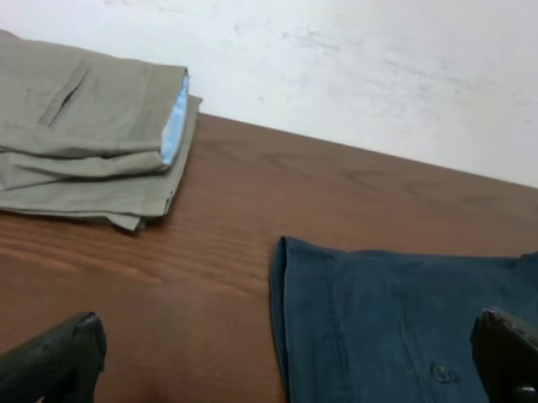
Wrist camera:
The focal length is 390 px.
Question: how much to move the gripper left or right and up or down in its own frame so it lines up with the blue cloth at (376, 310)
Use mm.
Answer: 75 mm to the right, then 167 mm down

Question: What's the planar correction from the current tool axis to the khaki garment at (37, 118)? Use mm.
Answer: 257 mm to the left, then 33 mm down

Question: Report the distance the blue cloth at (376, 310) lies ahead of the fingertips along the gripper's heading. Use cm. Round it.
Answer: About 19 cm

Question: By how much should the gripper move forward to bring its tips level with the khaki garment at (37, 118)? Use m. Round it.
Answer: About 0.32 m

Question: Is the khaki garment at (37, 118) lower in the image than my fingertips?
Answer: No

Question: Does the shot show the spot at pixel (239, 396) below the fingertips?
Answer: Yes

